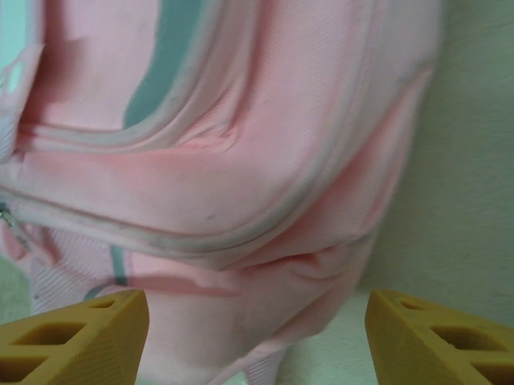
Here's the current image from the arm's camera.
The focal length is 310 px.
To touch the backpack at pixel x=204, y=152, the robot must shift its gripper 1.9 centimetres to the left, 3.8 centimetres up and 3.3 centimetres forward.
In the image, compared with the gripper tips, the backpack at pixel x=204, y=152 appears higher.
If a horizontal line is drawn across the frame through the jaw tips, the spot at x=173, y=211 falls above it.
